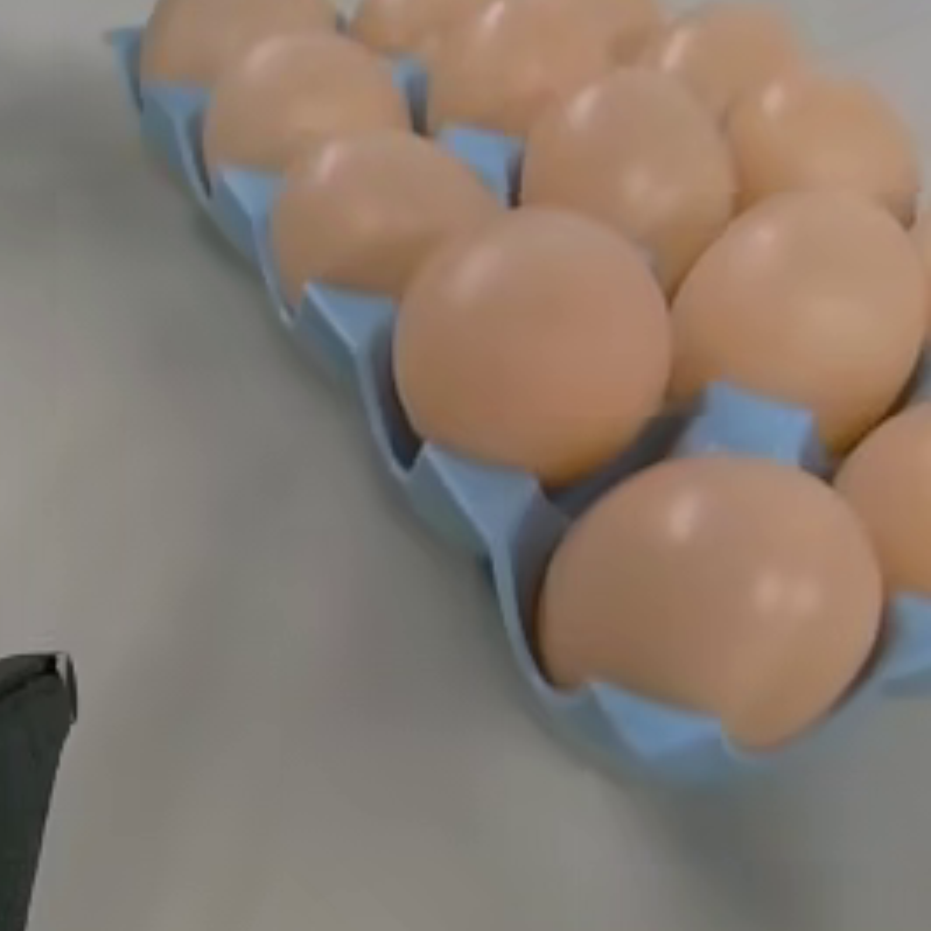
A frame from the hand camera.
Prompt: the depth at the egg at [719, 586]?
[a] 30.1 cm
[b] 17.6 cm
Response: [b]

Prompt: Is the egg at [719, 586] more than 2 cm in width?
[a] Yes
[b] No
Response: [a]

